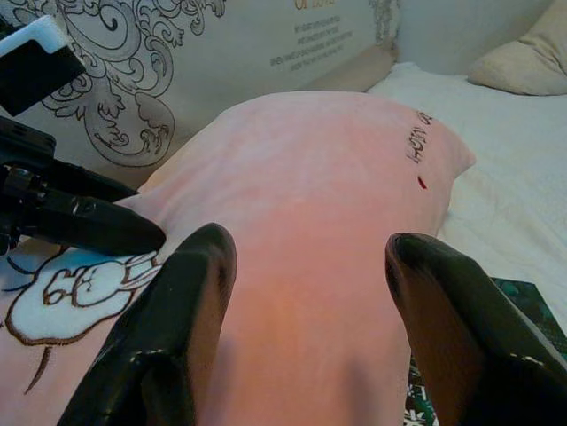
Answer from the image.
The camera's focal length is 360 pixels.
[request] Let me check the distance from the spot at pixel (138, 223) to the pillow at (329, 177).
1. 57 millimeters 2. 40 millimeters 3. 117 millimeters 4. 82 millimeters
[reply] 3
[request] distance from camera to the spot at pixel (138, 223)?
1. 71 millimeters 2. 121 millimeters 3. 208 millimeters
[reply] 3
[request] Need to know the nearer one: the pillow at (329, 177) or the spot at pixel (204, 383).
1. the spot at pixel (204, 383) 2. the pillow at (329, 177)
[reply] 1
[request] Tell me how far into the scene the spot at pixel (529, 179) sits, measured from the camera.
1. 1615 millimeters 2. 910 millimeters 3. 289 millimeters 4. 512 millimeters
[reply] 4
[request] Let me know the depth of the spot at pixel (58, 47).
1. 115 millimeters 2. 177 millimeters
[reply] 2
